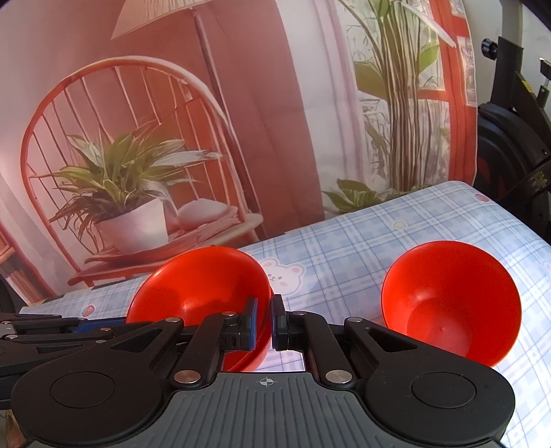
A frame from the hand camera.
<question>In this picture, how far from the camera is the spot at 177,50?</question>
<answer>approximately 0.267 m</answer>
<question>Depth of the spot at 136,209 from the viewer?</question>
<answer>approximately 0.402 m</answer>
<question>If I'm looking through this camera, how far away is the spot at 351,300?</question>
<answer>approximately 0.230 m</answer>
<question>Of the spot at 400,83 and the spot at 399,298, which lies nearer to the camera?</question>
<answer>the spot at 399,298</answer>
<question>The spot at 65,236 is how far from the camera?</question>
<answer>approximately 0.408 m</answer>
<question>depth from camera for the spot at 452,66</question>
<answer>approximately 0.301 m</answer>
<question>Report the point-to-point distance between the spot at 452,66 and the spot at 136,209.</question>
<answer>approximately 0.642 m</answer>
<question>How far is the spot at 399,298 to the spot at 400,83?</question>
<answer>approximately 0.356 m</answer>
